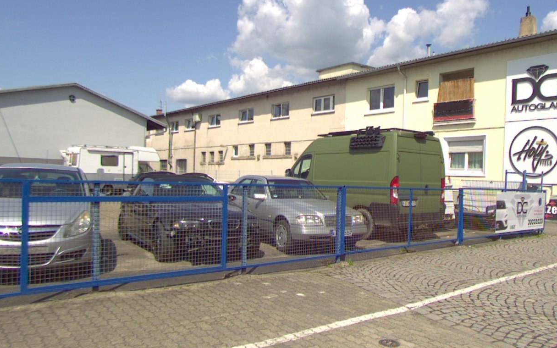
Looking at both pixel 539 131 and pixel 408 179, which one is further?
pixel 539 131

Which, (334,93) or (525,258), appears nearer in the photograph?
(525,258)

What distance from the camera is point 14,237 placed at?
5.56 meters

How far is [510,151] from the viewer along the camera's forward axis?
19.1 m

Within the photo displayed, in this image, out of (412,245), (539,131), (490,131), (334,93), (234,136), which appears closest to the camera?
(412,245)

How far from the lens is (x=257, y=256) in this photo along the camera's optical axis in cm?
803

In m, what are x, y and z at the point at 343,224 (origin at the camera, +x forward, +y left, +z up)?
(7.63, -1.10, -0.82)

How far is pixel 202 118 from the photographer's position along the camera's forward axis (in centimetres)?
3992

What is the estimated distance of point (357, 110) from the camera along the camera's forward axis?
26.0m

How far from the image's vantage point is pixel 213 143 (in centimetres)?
3826

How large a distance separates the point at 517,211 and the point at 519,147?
8.25 meters

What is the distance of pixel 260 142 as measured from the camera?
33151mm

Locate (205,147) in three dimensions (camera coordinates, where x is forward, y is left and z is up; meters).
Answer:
(39.35, 6.27, 2.15)

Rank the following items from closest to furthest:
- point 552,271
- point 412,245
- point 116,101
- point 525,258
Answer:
point 552,271, point 525,258, point 412,245, point 116,101

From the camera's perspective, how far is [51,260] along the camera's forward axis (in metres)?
5.54

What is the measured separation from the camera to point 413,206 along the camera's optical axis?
889 centimetres

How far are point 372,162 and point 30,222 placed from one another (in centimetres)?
755

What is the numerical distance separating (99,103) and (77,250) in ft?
98.7

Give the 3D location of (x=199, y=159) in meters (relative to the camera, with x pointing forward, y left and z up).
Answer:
(40.14, 6.93, 1.23)

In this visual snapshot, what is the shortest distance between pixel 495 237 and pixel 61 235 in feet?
33.1

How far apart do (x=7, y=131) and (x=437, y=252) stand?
29526mm

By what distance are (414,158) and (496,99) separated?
11.5 m

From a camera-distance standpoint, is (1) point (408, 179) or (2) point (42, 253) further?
(1) point (408, 179)
